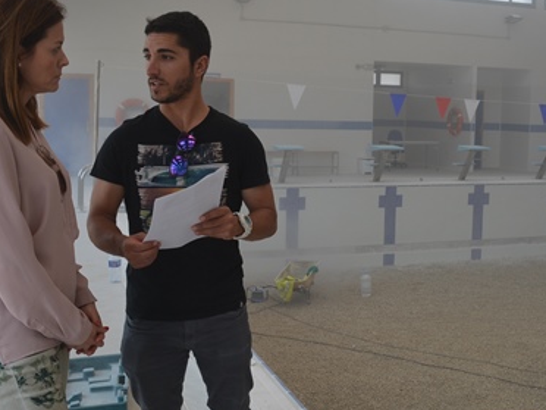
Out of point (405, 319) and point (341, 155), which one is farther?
point (341, 155)

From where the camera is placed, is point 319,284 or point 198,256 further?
point 319,284

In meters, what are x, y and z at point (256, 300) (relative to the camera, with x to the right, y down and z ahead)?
(-0.15, 0.88, 6.83)

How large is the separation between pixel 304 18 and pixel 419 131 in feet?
9.67

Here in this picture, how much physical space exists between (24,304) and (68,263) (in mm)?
165

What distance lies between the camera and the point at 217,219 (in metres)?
1.70

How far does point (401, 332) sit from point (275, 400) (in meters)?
2.95

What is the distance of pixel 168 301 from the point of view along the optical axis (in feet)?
5.93

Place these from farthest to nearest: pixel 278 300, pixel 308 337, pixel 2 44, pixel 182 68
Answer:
pixel 278 300
pixel 308 337
pixel 182 68
pixel 2 44

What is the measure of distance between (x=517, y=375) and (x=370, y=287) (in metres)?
2.48

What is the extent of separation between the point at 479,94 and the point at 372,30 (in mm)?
2518

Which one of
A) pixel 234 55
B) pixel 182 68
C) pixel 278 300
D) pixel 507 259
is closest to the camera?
pixel 182 68

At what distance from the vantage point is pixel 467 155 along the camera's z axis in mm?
8869

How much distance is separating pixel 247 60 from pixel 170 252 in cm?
1096

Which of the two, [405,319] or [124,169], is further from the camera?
[405,319]

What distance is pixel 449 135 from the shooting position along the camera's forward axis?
10.1m

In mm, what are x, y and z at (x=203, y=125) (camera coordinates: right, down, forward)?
(-169, -194, 1831)

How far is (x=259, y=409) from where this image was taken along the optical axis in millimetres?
3006

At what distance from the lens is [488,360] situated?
5111 mm

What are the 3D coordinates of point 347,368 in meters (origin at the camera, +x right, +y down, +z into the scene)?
(0.51, 1.11, 5.03)

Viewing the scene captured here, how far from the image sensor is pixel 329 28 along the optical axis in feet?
42.1

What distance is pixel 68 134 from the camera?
10.9 metres

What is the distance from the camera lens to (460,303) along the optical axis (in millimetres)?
6747
